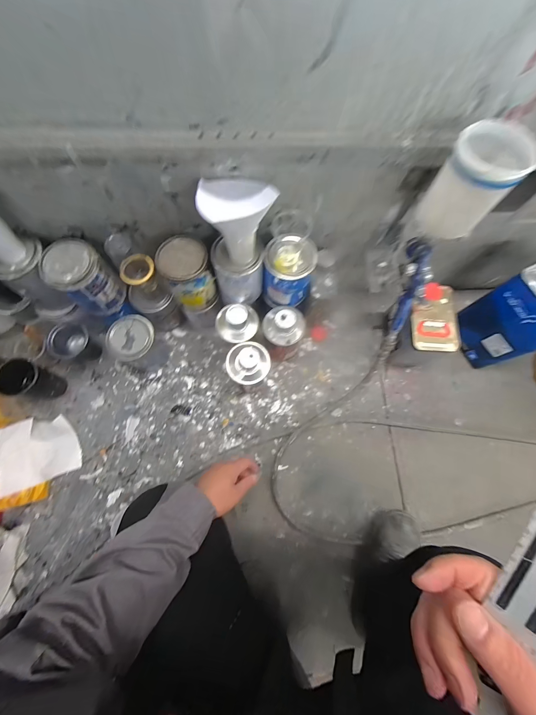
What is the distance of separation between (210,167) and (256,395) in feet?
1.702

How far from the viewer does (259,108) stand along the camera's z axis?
36.7 cm

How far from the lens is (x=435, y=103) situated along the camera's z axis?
0.376m

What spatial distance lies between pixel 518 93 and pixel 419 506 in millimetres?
796

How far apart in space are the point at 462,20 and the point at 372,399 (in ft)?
2.216

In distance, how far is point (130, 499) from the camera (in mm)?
660

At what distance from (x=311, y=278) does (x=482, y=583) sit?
57.3 cm

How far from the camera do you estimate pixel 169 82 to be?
34.2 cm

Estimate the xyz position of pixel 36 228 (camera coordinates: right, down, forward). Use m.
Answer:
(-0.465, -0.258, 0.538)

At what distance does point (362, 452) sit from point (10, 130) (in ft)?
2.943

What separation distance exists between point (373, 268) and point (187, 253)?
0.425m

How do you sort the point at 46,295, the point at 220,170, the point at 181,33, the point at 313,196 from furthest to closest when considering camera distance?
1. the point at 46,295
2. the point at 313,196
3. the point at 220,170
4. the point at 181,33

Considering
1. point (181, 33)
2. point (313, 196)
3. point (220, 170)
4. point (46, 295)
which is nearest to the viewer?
point (181, 33)

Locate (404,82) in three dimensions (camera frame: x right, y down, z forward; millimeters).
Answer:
(177, -355, 347)

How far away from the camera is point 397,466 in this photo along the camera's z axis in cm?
71.2

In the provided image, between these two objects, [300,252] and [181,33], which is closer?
[181,33]

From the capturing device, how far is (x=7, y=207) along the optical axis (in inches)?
19.18

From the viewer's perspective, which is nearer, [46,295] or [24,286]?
[24,286]

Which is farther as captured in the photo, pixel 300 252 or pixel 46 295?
pixel 46 295

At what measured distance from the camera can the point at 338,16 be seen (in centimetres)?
29.4

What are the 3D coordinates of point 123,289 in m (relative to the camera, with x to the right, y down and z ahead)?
(-0.350, -0.163, 0.650)

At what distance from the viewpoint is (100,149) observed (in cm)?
38.2

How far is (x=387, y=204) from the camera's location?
0.538 metres
